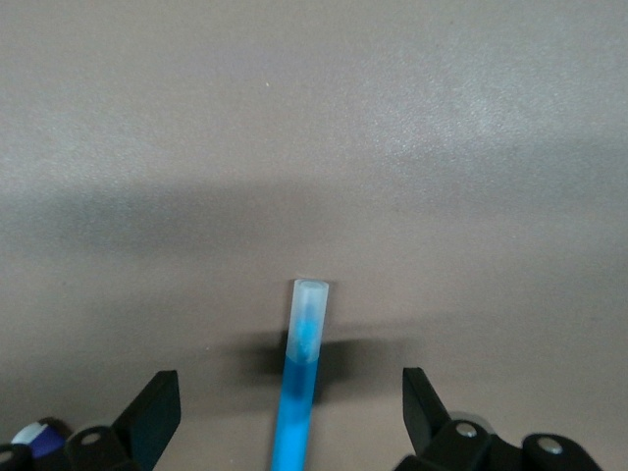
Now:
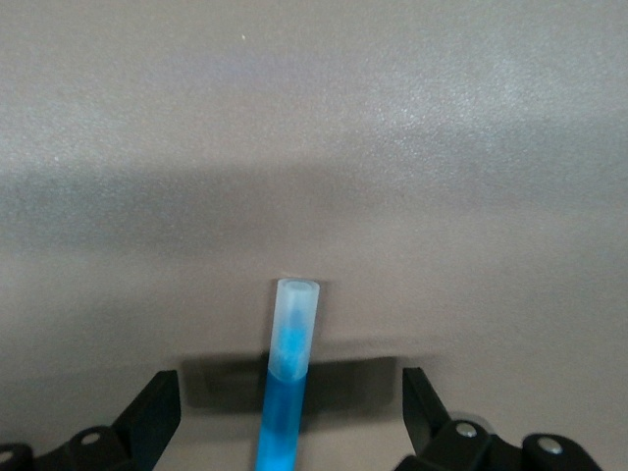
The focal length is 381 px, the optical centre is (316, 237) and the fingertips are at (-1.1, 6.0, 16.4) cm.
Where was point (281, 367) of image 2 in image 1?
[297, 352]
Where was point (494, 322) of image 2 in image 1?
[477, 316]
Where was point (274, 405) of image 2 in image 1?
[291, 383]
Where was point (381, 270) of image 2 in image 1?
[380, 272]
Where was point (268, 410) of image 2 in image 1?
[286, 387]
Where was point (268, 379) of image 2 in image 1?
[286, 361]
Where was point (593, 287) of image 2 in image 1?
[560, 286]
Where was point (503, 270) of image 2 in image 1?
[483, 272]
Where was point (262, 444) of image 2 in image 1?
[281, 415]
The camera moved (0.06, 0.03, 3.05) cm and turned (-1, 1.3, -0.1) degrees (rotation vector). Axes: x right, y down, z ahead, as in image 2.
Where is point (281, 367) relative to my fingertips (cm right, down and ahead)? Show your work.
Match in image 1: (297, 352)
Lens distortion: small
Without the rotation = (297, 352) rotated by (1, -1.3, 0.1) degrees = (288, 345)
Parallax in y = 345 - 367 = -22 px
Pixels from centre = 345 - 237 = 108 px
Depth = (focal length * move down - pixels from centre * move ahead) / parallax = (381 * 0.03 - 108 * 3.05) / (-22) = (11.43 - 329.4) / (-22) = -317.97 / (-22) = 14.5 cm
Right of the camera = (x - centre x) * depth / focal length = (281 - 316) * 14.5 / 381 = -1.3 cm
Down from the camera = (y - centre y) * depth / focal length = (367 - 237) * 14.5 / 381 = 4.9 cm
From the fingertips = (right, down, depth) - fingertips = (-1.3, 4.9, 14.5) - (-1.1, 6.0, 16.4) = (-0.2, -1.1, -1.9) cm
Between the fingers? maybe
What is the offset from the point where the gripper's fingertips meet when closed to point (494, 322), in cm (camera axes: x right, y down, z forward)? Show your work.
Match in image 1: (477, 316)
Lens distortion: small
Without the rotation = (477, 316) rotated by (1, -1.3, 0.1) degrees = (466, 309)
Parallax in x = 466 - 494 = -28 px
Pixels from centre = 466 - 316 = 150 px
Depth = (focal length * move right - pixels from centre * move ahead) / parallax = (381 * 0.06 - 150 * 3.05) / (-28) = (22.86 - 457.5) / (-28) = -434.64 / (-28) = 15.5 cm
Right of the camera = (x - centre x) * depth / focal length = (494 - 316) * 15.5 / 381 = 7.2 cm
Down from the camera = (y - centre y) * depth / focal length = (322 - 237) * 15.5 / 381 = 3.5 cm
From the fingertips = (right, down, depth) - fingertips = (7.2, 3.5, 15.5) - (-1.1, 6.0, 16.4) = (8.3, -2.5, -0.9) cm
Between the fingers? no
